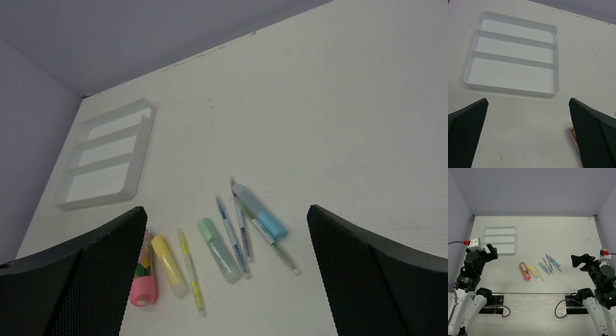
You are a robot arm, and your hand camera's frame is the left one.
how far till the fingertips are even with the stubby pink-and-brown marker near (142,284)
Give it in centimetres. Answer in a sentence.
Moving straight along its axis, the tool tip reaches the level of the stubby pink-and-brown marker near (142,284) after 6.2 centimetres.

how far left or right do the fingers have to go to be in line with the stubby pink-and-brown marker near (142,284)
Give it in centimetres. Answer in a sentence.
The lateral offset of the stubby pink-and-brown marker near (142,284) from the gripper fingertips is 13.9 centimetres left.

